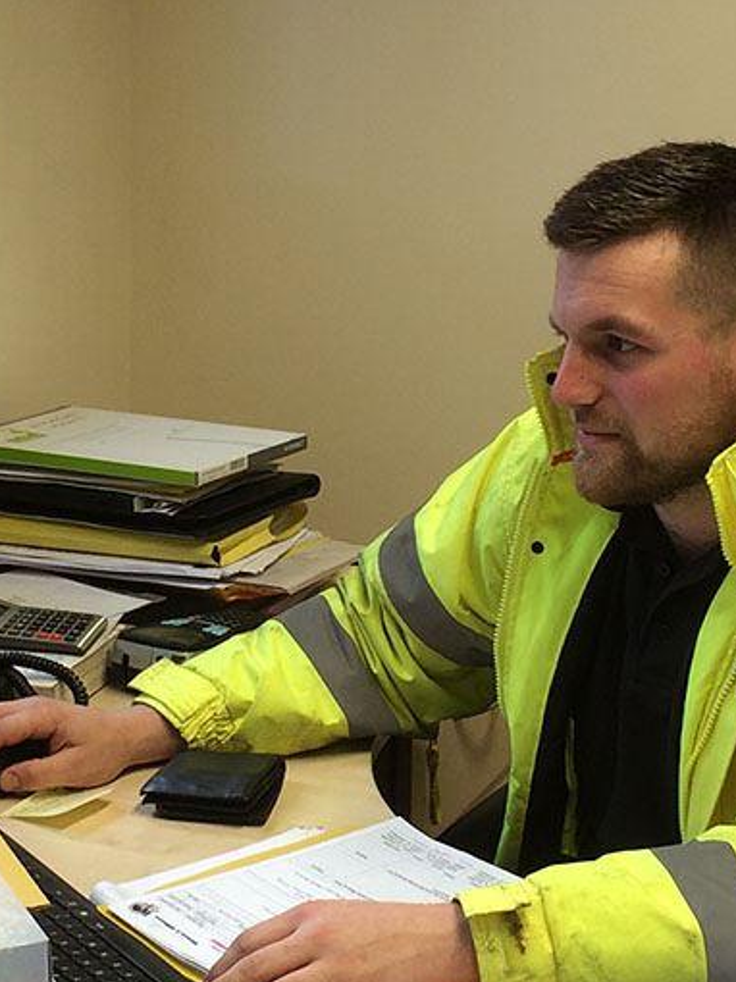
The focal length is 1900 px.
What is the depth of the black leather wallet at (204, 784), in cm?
175.3
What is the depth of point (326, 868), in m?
1.59
